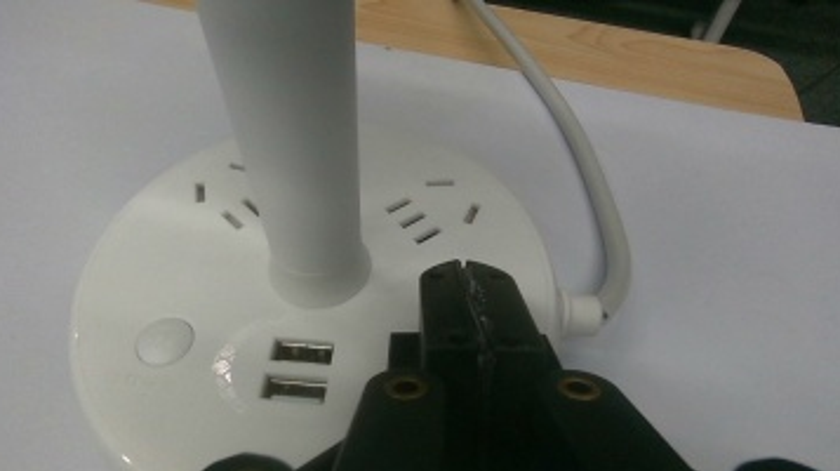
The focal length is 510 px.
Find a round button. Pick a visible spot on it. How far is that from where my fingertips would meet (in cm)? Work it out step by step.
Where the fingertips would meet: at (451, 312), depth: about 11.2 cm
Round button: at (165, 342), depth: about 11.5 cm
Forward = object depth - fingertip depth = 11.5 - 11.2 = 0.3 cm
Right of the fingertips: about -6.4 cm
Down from the fingertips: about 0.7 cm
Distance = sqrt(forward^2 + right^2 + down^2) = sqrt(0.3^2 + (-6.4)^2 + 0.7^2) = 6.4 cm
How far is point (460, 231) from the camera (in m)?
0.137
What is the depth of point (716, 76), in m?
0.285
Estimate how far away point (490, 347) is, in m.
0.078
